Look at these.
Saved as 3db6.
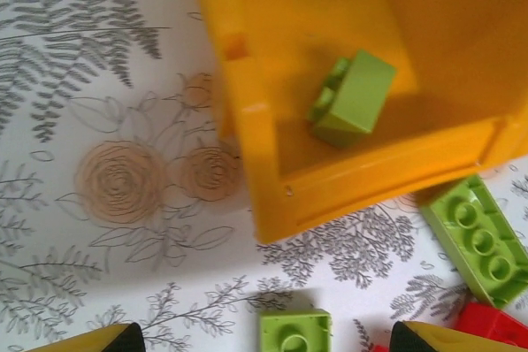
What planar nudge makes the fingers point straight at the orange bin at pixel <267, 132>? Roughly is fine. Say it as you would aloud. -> Zero centimetres to the right, then five centimetres up.
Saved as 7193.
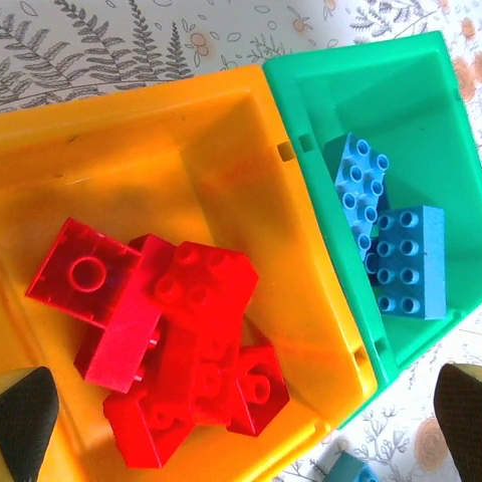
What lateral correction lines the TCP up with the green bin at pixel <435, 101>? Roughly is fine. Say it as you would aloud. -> Eleven centimetres to the right.
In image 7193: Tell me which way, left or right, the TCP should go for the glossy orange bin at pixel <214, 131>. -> Left.
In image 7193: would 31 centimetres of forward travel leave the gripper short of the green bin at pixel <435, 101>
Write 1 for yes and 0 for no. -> 0
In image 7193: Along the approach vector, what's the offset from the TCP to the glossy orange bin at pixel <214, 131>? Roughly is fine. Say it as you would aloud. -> Eleven centimetres.
